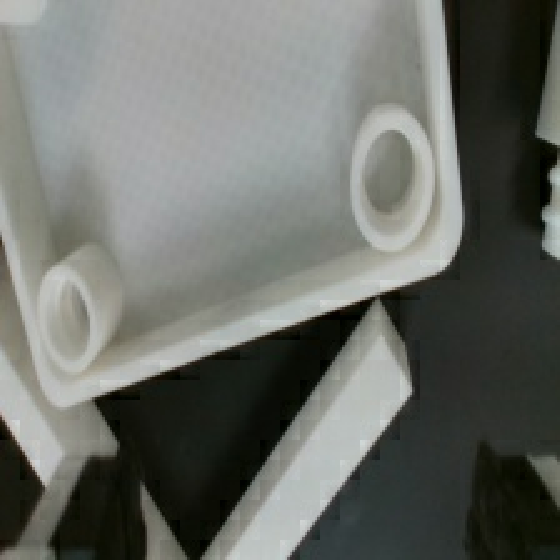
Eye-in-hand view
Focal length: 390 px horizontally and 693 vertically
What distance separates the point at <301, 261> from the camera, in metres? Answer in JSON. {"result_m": 0.204}
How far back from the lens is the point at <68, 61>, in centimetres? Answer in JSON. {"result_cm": 20.7}
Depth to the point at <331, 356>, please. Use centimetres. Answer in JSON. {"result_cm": 21.0}
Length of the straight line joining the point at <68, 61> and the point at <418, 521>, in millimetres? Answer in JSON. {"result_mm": 233}
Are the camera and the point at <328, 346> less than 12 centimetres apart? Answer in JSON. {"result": false}
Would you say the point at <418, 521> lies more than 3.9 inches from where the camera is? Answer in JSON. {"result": true}
